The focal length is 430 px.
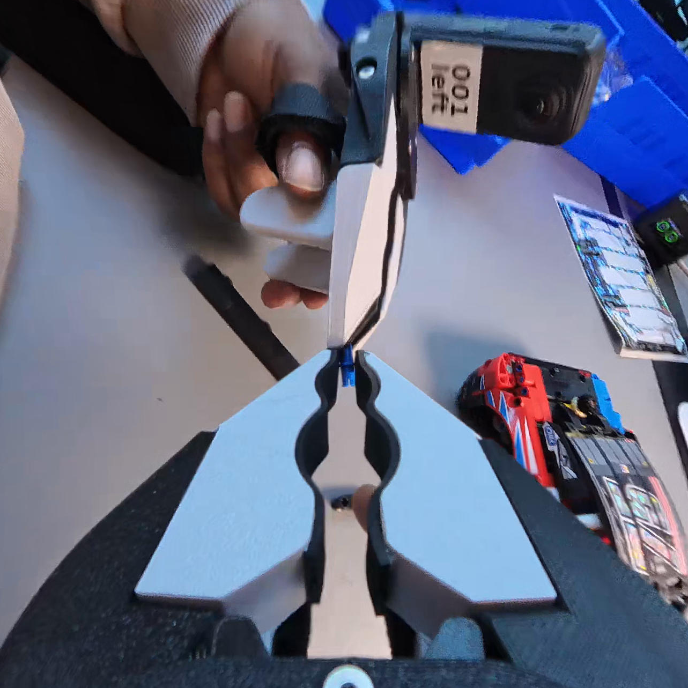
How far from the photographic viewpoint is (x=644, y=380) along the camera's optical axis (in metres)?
0.439

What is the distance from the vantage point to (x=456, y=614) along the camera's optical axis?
0.060m

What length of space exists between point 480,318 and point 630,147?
395 millimetres

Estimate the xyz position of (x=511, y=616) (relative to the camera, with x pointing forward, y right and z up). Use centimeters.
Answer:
(5.7, 2.4, -3.9)

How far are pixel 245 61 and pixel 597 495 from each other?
27.7cm

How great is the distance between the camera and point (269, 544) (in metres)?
0.068

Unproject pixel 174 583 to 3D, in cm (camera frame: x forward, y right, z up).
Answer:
(6.2, -2.6, -3.7)

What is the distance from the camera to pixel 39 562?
0.157 metres

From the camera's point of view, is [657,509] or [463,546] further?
[657,509]

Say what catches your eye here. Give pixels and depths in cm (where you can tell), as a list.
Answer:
- pin (347, 372)
- table (104, 379): 19.8 cm
- car (577, 452): 23.6 cm

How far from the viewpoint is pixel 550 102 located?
21.0 centimetres

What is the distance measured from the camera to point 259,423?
0.320ft

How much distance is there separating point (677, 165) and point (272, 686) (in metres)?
0.740

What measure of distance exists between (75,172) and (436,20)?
19.3cm

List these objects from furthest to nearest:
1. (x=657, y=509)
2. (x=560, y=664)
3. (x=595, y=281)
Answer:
(x=595, y=281) → (x=657, y=509) → (x=560, y=664)

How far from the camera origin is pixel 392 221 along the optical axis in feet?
0.654

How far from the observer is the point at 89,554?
67 mm
